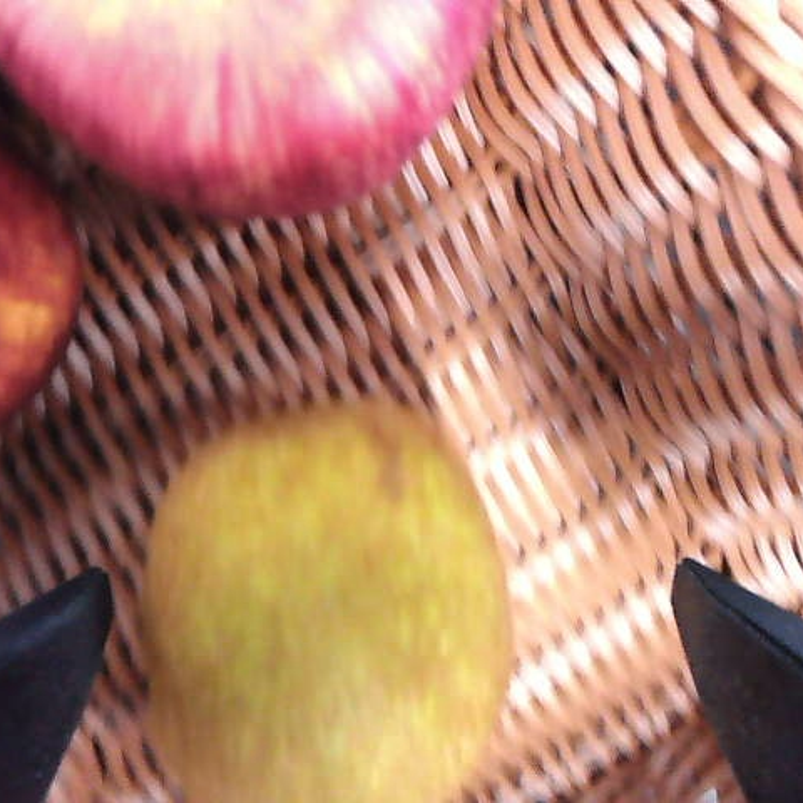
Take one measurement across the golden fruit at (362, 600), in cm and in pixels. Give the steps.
True size ≈ 5.9 cm
Opposite edges: (141, 600), (507, 600)
Apparent size = 507 - 141 = 366 px
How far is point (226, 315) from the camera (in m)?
0.152
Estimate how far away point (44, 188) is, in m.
0.120
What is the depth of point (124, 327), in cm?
15.2
